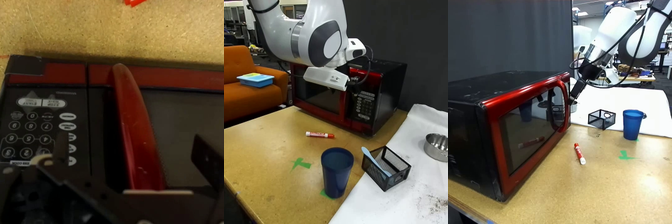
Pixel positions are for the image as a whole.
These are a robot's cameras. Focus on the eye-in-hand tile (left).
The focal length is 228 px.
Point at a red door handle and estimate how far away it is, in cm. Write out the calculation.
Position in the image: (139, 137)
Opposite edges: (121, 130), (151, 124)
Span in the image = √((151 − 121)² + (130 − 124)²) = 31 px
Physical span ≈ 2.5 cm
Depth = focal length × physical span ÷ span in the image = 228 × 2.5 ÷ 31 = 18.4 cm
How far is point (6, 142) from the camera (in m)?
0.208
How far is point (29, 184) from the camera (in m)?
0.110
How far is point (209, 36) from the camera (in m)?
0.310
